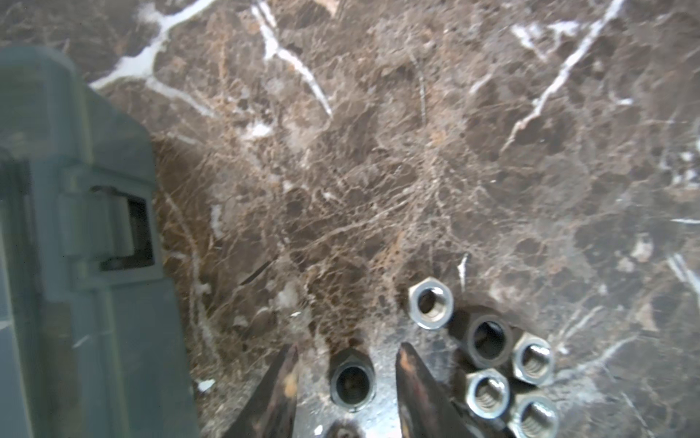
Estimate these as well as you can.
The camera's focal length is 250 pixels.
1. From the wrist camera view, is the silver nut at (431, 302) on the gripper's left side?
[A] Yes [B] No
B
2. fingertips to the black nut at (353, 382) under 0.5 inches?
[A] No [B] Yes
A
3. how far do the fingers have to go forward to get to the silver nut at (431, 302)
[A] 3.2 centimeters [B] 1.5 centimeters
A
